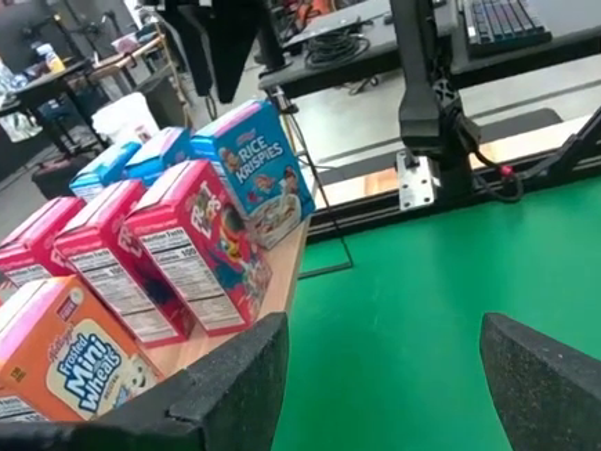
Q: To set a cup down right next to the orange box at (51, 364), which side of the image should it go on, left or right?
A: left
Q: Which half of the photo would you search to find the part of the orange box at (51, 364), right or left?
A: left
